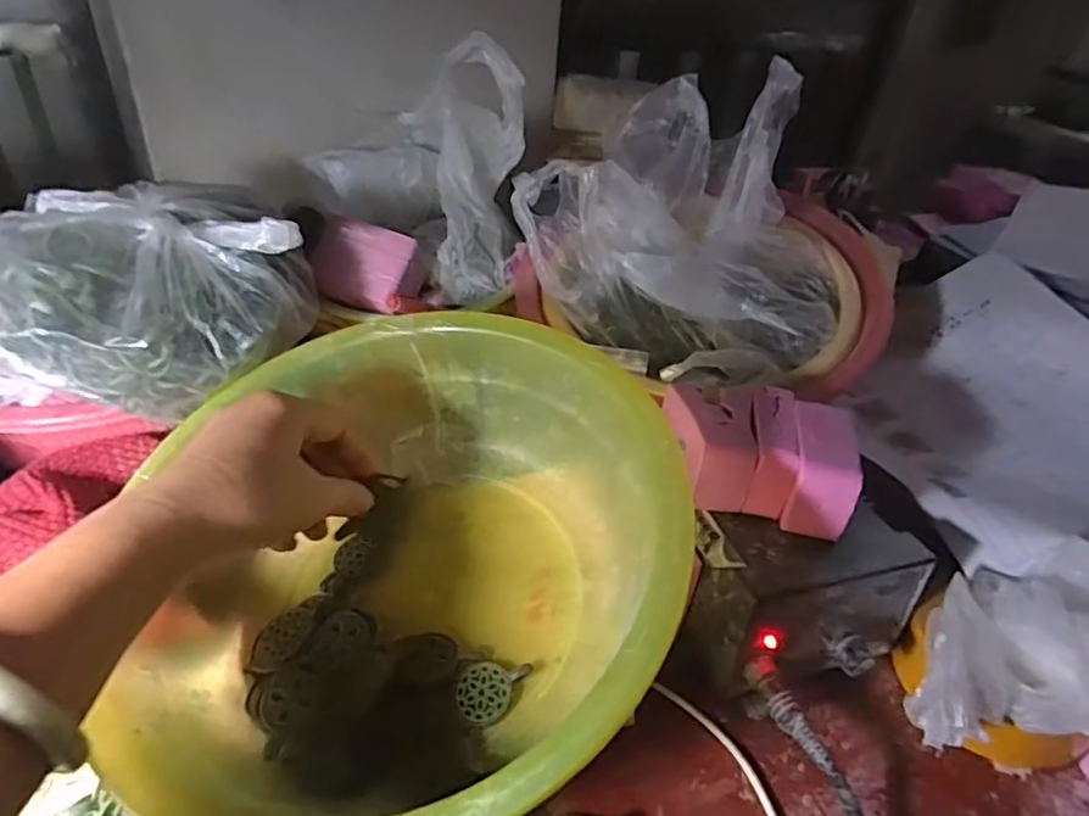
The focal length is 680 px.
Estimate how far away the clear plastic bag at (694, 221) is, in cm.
48.7
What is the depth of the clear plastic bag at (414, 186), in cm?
52.8
